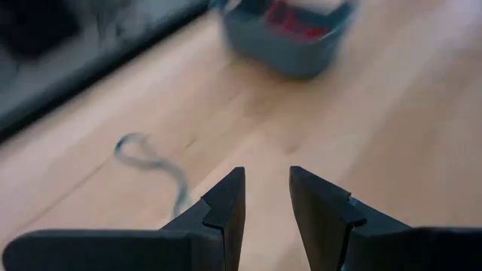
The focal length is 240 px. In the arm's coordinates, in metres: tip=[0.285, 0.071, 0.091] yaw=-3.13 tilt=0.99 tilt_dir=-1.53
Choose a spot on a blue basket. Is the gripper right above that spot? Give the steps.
Blue basket: at (298, 57)
Where the gripper would land: (262, 238)
Gap right in the image ≈ 0.044 m
Gap up in the image ≈ 0.165 m
Image right, in the arm's axes = (cos(yaw), sin(yaw)) = (cos(-3.13), sin(-3.13)) = (-1.000, -0.012)
Image up, in the arm's axes = (-sin(yaw), cos(yaw)) = (0.012, -1.000)
Move = gap right × image right + gap up × image up = 0.044 × (-1.000, -0.012) + 0.165 × (0.012, -1.000) = (-0.042, -0.166) m
Goal = tip + move = (0.285, 0.071) + (-0.042, -0.166) = (0.243, -0.095) m
Distance to move = √((-0.042)² + (-0.166)²) = 0.171 m
Lined up (within 0.02 m)? 0.171 ≥ 0.02, so no
